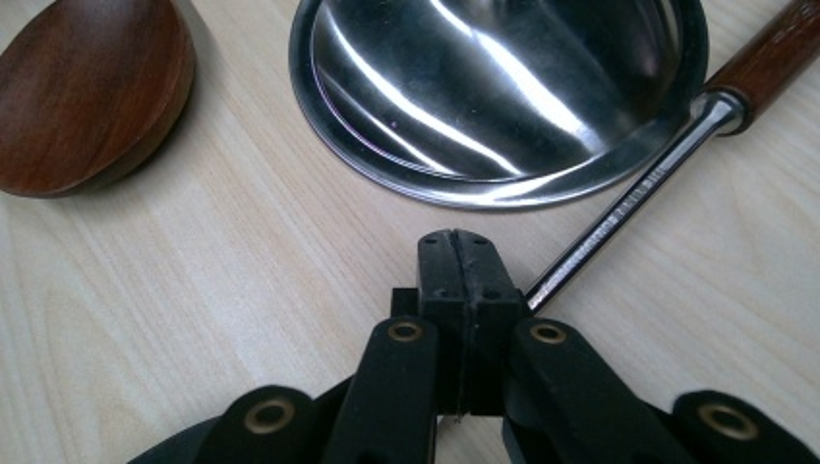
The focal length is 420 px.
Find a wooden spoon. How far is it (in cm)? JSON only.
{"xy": [97, 60], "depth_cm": 15.6}
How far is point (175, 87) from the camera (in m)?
0.139
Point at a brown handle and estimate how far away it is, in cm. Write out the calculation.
Position in the image: (759, 72)
Endpoints: (751, 41), (790, 80)
Size in the image = sqrt((790 - 751)^2 + (80 - 41)^2) = 55 px
True size: about 1.5 cm
Depth = focal length * true size / size in the image = 420 * 1.5 / 55 = 11.5 cm
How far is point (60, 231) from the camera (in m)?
0.142
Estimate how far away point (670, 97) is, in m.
0.135
